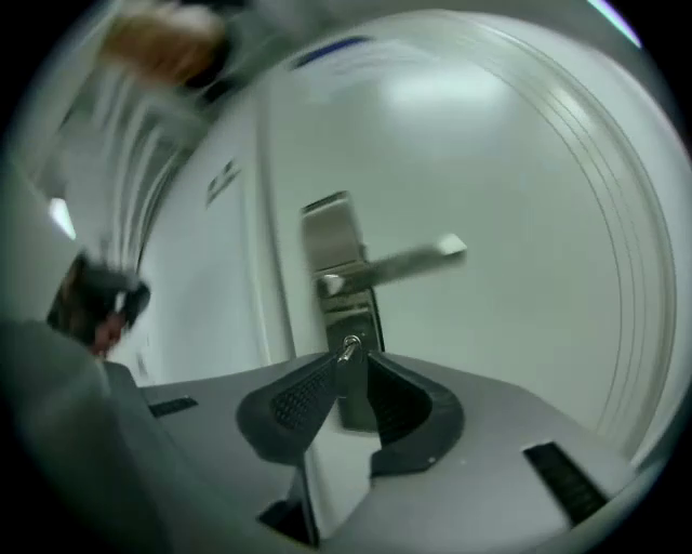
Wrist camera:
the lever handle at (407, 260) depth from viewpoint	175 millimetres.
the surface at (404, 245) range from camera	177 millimetres.
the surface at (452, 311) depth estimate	160 millimetres.
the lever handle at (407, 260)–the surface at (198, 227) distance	658 millimetres.
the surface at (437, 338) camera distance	163 millimetres.
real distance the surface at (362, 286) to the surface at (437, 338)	104 millimetres.
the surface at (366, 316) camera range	181 millimetres.
